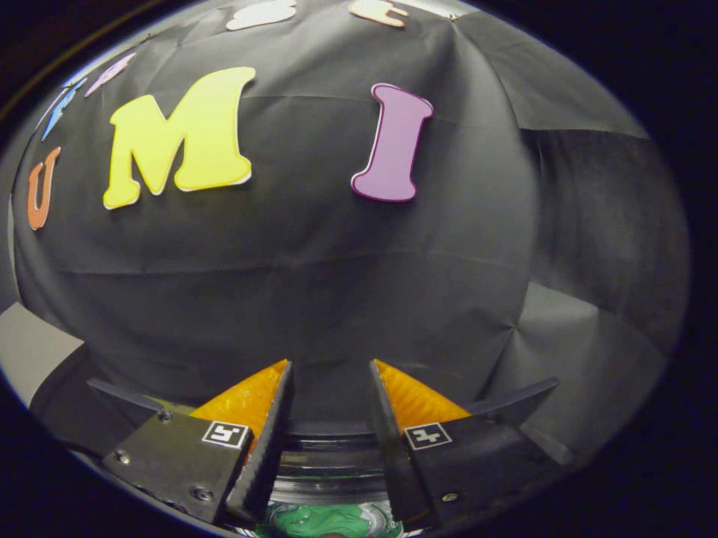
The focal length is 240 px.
- From this vantage point, how far off is point [407, 274]?
- About 55.7 centimeters
- Of point [301, 410] and point [198, 256], is the latter farther from the camera?
- No
- Guess how far point [327, 169] is from the lens.
- About 41.5 centimeters
- What's the spatial distance between point [493, 128] and point [198, 256]?
- About 72.7 centimeters
- Report the depth value at point [335, 101].
- About 35.2 centimeters
- Estimate the distance from the camera to point [187, 305].
- About 43.7 centimeters
- What's the camera depth reading for point [493, 128]?
- About 39.4 centimeters
